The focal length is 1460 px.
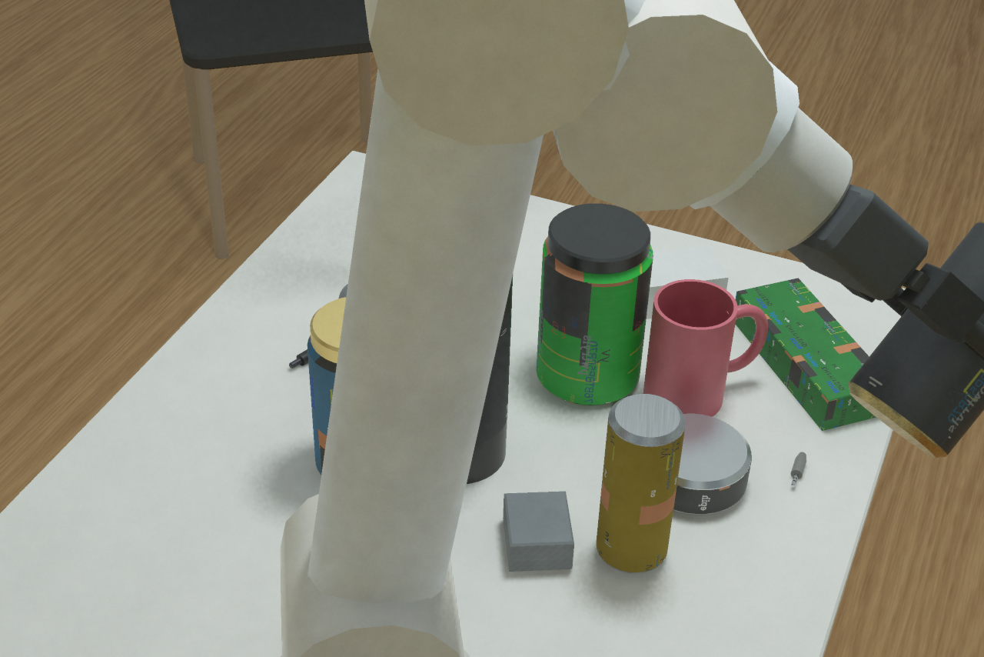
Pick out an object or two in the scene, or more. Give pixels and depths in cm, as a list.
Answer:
- can (711, 466): 110.8 cm
- box (807, 351): 122.3 cm

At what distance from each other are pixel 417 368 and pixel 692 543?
43.8cm

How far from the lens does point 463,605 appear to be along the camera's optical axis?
40.96 inches

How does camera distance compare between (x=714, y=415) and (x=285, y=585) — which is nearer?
(x=285, y=585)

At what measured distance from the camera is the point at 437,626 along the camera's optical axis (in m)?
0.832

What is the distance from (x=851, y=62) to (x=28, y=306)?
2113mm

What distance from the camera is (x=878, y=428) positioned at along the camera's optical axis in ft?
3.934

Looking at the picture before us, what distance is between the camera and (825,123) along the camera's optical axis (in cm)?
347.0

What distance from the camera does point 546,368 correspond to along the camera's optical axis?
3.961ft

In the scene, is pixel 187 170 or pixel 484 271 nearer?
pixel 484 271

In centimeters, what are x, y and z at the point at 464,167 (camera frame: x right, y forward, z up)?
(-1.2, 65.4, 7.2)

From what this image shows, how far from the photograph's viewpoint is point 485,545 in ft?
3.563

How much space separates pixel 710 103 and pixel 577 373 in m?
0.524

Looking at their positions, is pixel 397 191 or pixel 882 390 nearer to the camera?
pixel 397 191

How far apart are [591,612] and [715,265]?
40.0 centimetres

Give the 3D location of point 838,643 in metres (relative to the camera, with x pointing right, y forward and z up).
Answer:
(0.529, 2.230, -0.481)

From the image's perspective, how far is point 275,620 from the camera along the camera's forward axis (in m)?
1.025

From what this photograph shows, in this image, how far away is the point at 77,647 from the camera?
1.002 m
